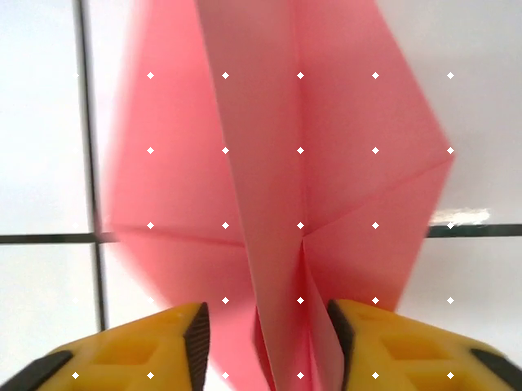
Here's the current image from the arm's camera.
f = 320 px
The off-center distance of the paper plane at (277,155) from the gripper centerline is 0.3 cm right.
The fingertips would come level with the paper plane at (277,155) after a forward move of 2.5 cm.
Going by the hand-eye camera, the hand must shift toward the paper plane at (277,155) up.
